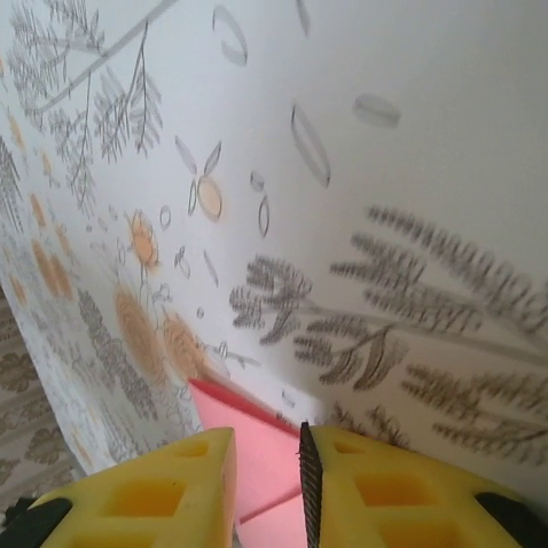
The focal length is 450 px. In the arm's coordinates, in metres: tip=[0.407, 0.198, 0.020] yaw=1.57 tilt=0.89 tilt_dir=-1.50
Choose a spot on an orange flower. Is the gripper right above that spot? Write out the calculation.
Orange flower: pixel (138, 329)
Where the gripper would land: (308, 420)
Offset right in the image ≈ -0.094 m
Offset up in the image ≈ -0.026 m (measured in the arm's xy plane; from this camera angle, the point appears above the landing spot)
Image right, in the arm's axes = (cos(yaw), sin(yaw)) = (cos(1.57), sin(1.57)) = (0.001, 1.000)
Image up, in the arm's axes = (-sin(yaw), cos(yaw)) = (-1.000, 0.001)
Move = offset right × image right + offset up × image up = -0.094 × (0.001, 1.000) + (-0.026) × (-1.000, 0.001) = (0.026, -0.094) m
Goal = tip + move = (0.407, 0.198) + (0.026, -0.094) = (0.433, 0.104) m
Distance to move = √(0.026² + (-0.094)²) = 0.098 m
Lined up (within 0.02 m)? 0.098 ≥ 0.02, so no
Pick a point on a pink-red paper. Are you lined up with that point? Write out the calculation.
Pink-red paper: pixel (269, 513)
Where the gripper would land: (308, 420)
Offset right in the image ≈ -0.013 m
Offset up in the image ≈ -0.048 m
Image right, in the arm's axes = (cos(yaw), sin(yaw)) = (cos(1.57), sin(1.57)) = (0.001, 1.000)
Image up, in the arm's axes = (-sin(yaw), cos(yaw)) = (-1.000, 0.001)
Move = offset right × image right + offset up × image up = -0.013 × (0.001, 1.000) + (-0.048) × (-1.000, 0.001) = (0.048, -0.013) m
Goal = tip + move = (0.407, 0.198) + (0.048, -0.013) = (0.455, 0.185) m
Distance to move = √(0.048² + (-0.013)²) = 0.050 m
Lined up (within 0.02 m)? 0.050 ≥ 0.02, so no
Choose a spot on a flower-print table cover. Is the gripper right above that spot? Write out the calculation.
Flower-print table cover: pixel (353, 209)
Where the gripper would land: (308, 420)
Offset right in the image ≈ 0.009 m
Offset up in the image ≈ 0.052 m
Image right, in the arm's axes = (cos(yaw), sin(yaw)) = (cos(1.57), sin(1.57)) = (0.001, 1.000)
Image up, in the arm's axes = (-sin(yaw), cos(yaw)) = (-1.000, 0.001)
Move = offset right × image right + offset up × image up = 0.009 × (0.001, 1.000) + 0.052 × (-1.000, 0.001) = (-0.052, 0.009) m
Goal = tip + move = (0.407, 0.198) + (-0.052, 0.009) = (0.355, 0.207) m
Distance to move = √((-0.052)² + 0.009²) = 0.053 m
Lined up (within 0.02 m)? 0.053 ≥ 0.02, so no
